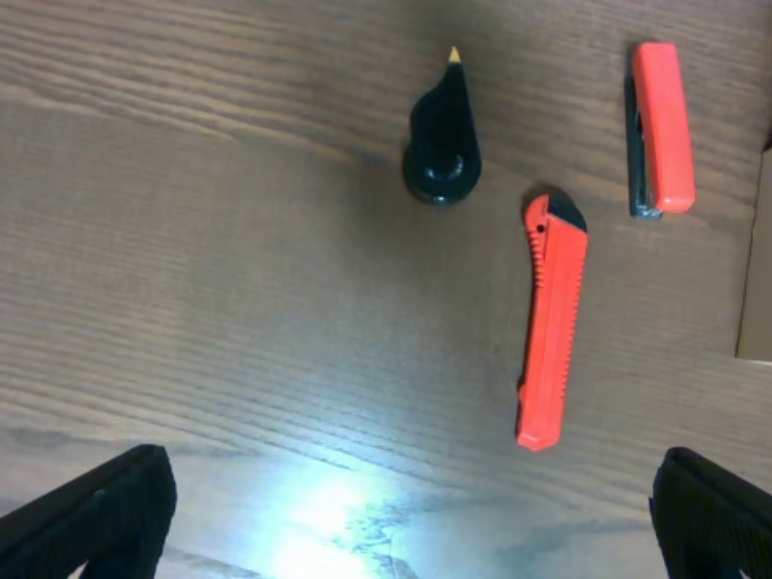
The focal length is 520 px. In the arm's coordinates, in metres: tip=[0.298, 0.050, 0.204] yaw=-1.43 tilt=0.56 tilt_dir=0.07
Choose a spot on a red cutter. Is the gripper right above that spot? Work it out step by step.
Red cutter: at (554, 219)
Going straight down, the gripper lands at: (390, 386)
Offset right in the image: about 0.095 m
Offset up in the image: about 0.099 m
Image right, in the arm's axes = (cos(yaw), sin(yaw)) = (cos(-1.43), sin(-1.43)) = (0.140, -0.990)
Image up, in the arm's axes = (-sin(yaw), cos(yaw)) = (0.990, 0.140)
Move = offset right * image right + offset up * image up = 0.095 * (0.140, -0.990) + 0.099 * (0.990, 0.140) = (0.111, -0.080) m
Goal = tip + move = (0.298, 0.050) + (0.111, -0.080) = (0.409, -0.030) m
Distance to move = sqrt(0.111^2 + (-0.080)^2) = 0.137 m
Lined up (within 0.02 m)? 0.137 >= 0.02, so no
